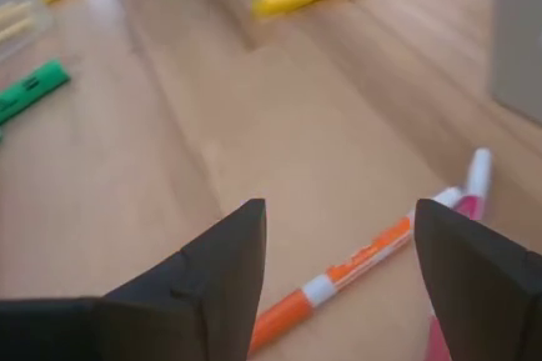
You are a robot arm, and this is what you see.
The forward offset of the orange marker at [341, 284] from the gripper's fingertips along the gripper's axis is 60 millimeters.
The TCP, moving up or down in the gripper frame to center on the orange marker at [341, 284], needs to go 71 millimeters down.
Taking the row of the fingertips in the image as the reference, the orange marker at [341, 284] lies below it.
